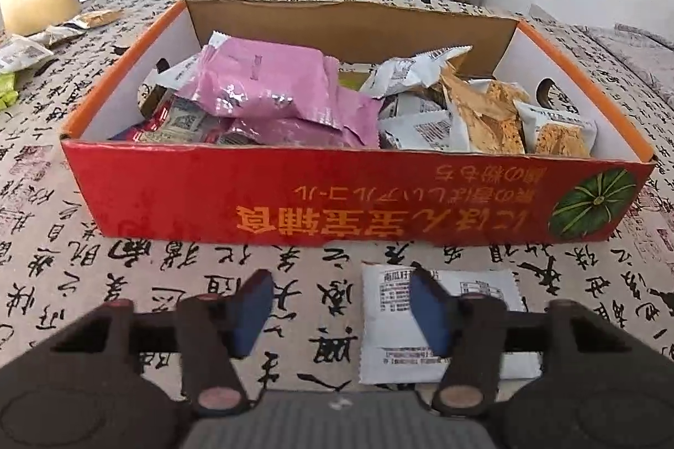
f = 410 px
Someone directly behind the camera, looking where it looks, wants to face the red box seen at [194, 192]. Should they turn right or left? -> left
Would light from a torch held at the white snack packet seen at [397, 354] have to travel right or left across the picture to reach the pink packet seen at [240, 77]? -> left
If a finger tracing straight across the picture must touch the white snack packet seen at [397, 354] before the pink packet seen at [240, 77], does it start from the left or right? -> right
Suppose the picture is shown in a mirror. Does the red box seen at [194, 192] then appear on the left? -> no
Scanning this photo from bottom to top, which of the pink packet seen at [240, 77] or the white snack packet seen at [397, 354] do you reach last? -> the pink packet
